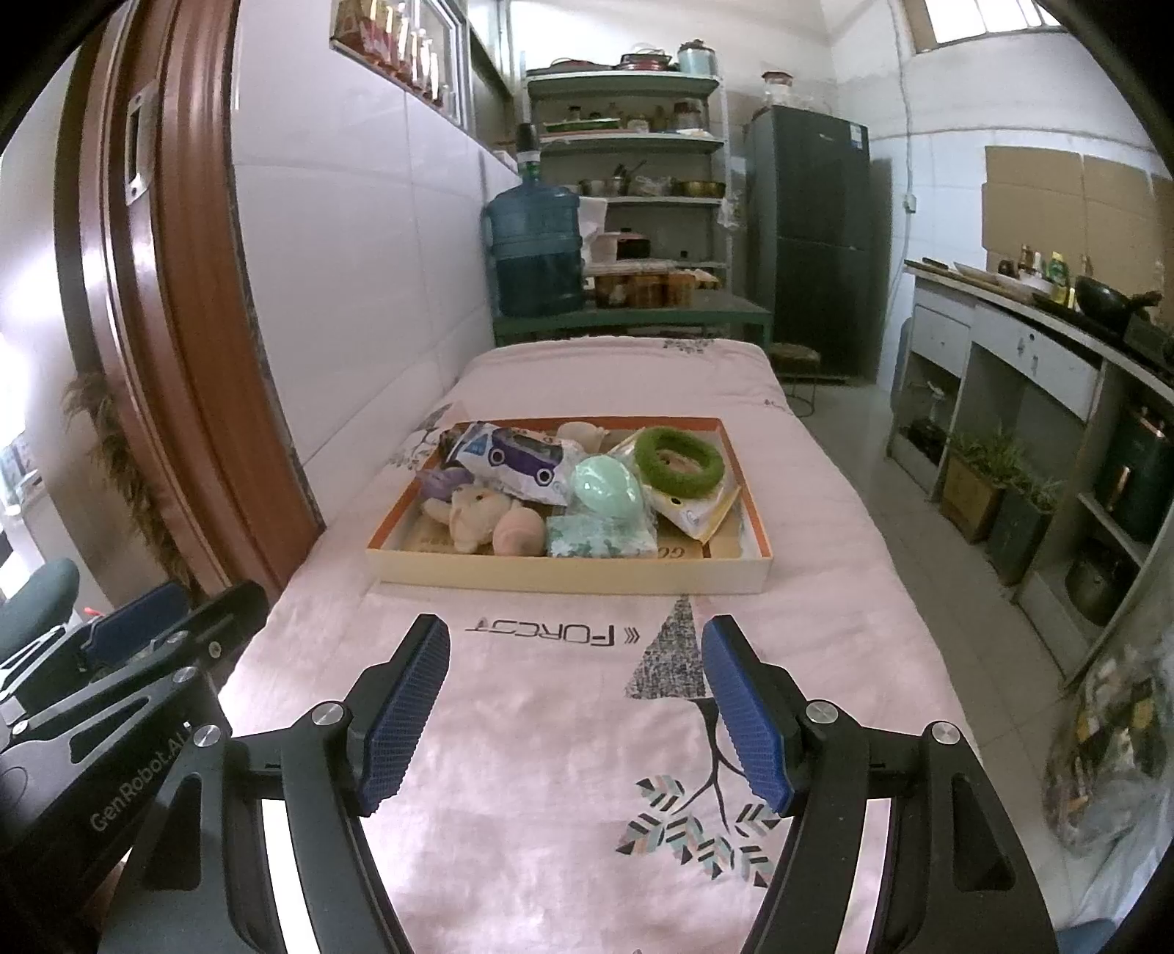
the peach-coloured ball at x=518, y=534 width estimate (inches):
1.5
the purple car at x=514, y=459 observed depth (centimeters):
36.8
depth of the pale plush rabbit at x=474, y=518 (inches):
13.8
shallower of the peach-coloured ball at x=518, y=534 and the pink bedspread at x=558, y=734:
pink bedspread
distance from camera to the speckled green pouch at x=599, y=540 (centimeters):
31.9
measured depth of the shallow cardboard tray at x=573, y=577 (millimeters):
310
